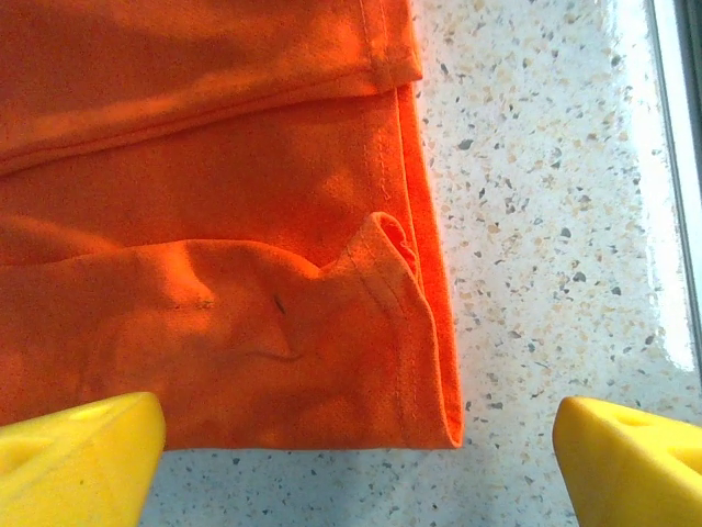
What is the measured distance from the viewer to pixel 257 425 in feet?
0.613

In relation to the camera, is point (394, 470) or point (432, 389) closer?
point (432, 389)

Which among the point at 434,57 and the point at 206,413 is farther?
the point at 206,413

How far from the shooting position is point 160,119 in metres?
0.181

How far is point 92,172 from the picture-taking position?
0.199 m

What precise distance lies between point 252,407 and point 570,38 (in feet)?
0.613

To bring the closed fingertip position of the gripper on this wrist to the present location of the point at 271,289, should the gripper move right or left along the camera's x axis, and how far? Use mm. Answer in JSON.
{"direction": "left", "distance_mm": 33}

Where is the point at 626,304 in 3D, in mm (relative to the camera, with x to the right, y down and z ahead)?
(97, 15, 148)

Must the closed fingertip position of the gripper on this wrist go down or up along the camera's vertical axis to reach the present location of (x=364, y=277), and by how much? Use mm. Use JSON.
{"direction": "up", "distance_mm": 29}

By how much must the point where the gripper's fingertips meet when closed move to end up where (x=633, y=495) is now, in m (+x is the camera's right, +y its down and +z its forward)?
(0.045, 0.004, -0.024)

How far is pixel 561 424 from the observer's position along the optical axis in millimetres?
92

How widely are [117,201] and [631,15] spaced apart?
0.702 feet

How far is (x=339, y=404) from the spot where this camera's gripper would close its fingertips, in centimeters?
8.1

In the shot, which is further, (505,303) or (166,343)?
(166,343)

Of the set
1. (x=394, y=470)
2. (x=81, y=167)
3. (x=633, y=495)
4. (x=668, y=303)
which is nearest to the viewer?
(x=633, y=495)

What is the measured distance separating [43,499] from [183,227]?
138 mm

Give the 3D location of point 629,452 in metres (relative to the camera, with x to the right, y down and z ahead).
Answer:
(0.046, 0.031, 0.069)

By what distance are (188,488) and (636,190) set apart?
0.236 m

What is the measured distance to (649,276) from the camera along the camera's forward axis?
145 mm

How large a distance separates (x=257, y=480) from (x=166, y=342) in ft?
0.256

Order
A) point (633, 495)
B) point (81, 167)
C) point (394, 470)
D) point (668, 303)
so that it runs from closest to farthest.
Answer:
1. point (633, 495)
2. point (668, 303)
3. point (394, 470)
4. point (81, 167)

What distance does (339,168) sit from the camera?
6.48 inches

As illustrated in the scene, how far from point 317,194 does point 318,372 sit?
7.2 centimetres

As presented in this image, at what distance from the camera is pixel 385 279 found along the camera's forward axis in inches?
5.78

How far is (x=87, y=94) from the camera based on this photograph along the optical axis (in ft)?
0.632

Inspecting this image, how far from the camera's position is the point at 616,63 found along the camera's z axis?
140 millimetres

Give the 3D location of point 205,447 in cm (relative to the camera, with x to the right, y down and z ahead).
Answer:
(-6.6, 8.4, 19.4)
